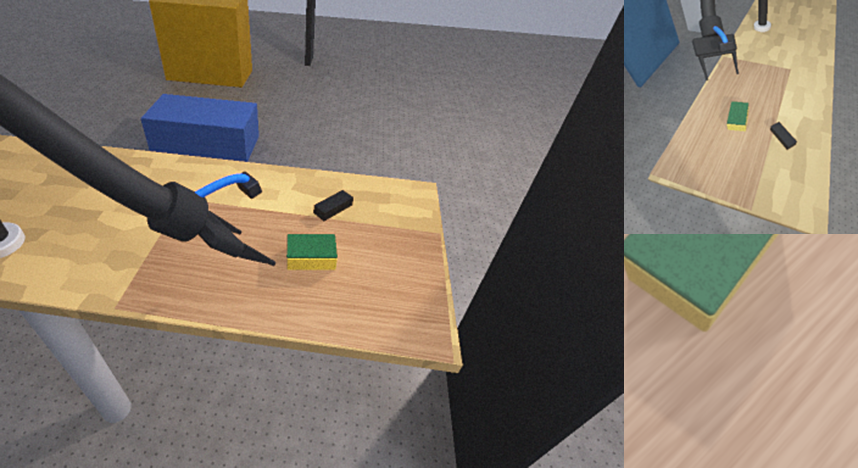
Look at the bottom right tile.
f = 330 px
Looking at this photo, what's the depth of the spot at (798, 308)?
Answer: About 23.0 cm from the camera.
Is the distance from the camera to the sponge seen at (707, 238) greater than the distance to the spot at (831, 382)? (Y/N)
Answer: N
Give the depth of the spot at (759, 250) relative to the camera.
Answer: About 18.7 cm from the camera.
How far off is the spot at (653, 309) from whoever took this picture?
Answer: Roughly 20.9 cm.
